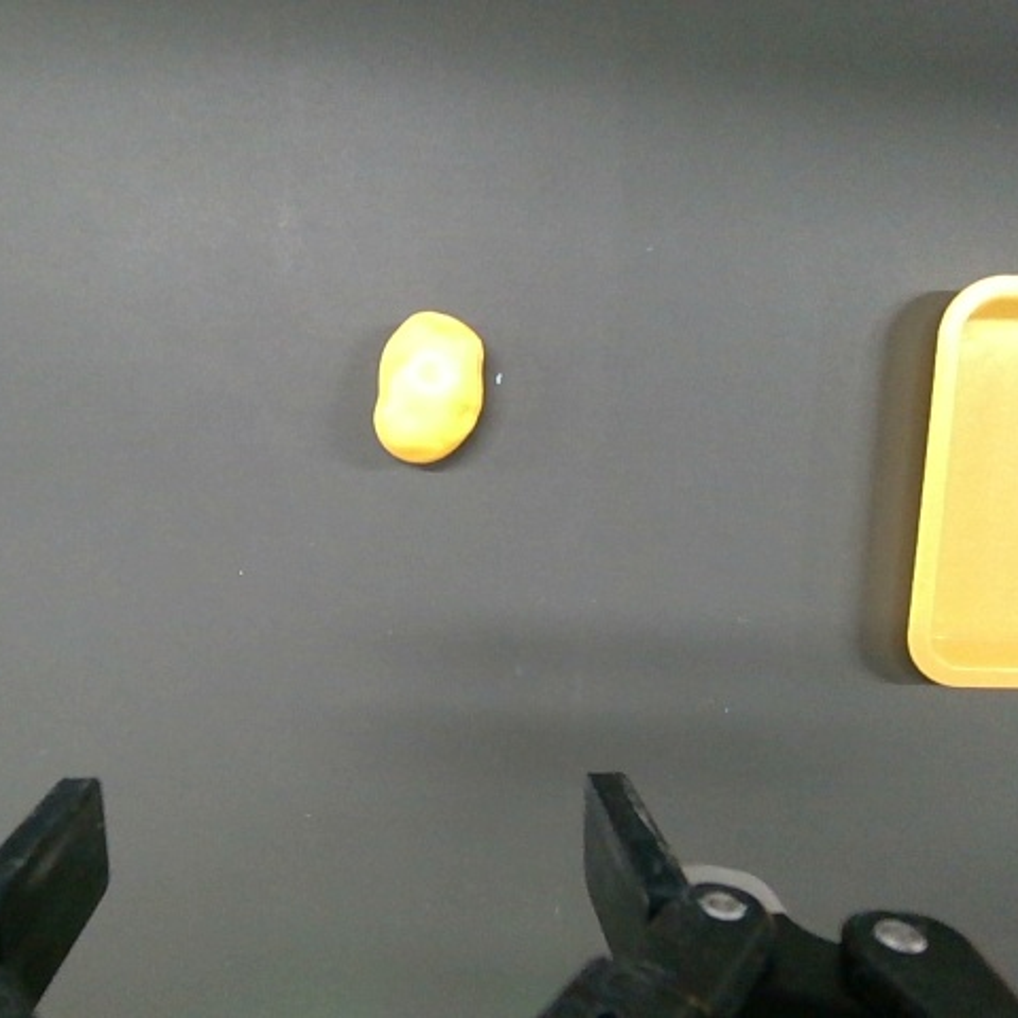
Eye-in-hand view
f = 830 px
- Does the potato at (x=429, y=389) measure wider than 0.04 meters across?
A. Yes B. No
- A.
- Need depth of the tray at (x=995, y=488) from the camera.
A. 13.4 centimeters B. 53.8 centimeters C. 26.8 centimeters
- B.
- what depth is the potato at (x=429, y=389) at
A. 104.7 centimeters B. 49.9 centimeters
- B.
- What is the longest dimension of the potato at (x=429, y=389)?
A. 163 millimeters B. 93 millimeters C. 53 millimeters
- B.
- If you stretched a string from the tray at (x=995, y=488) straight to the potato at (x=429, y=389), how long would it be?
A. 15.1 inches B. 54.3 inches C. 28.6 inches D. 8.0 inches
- A.
